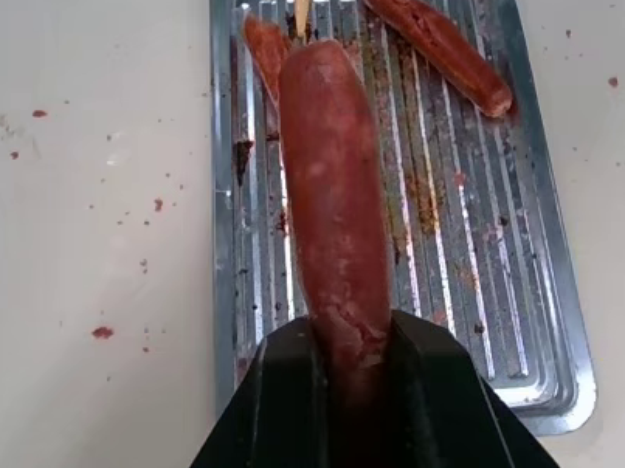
The surface at (x=115, y=178) and the surface at (x=176, y=355) are 82 millimetres apart.
The surface at (x=16, y=400) and the surface at (x=317, y=144) differ in depth, and the closer of them is the surface at (x=317, y=144).
The range from the camera to the surface at (x=90, y=453) is 223 millimetres.
Out of the surface at (x=407, y=377) and the surface at (x=176, y=355), closest to the camera is the surface at (x=407, y=377).
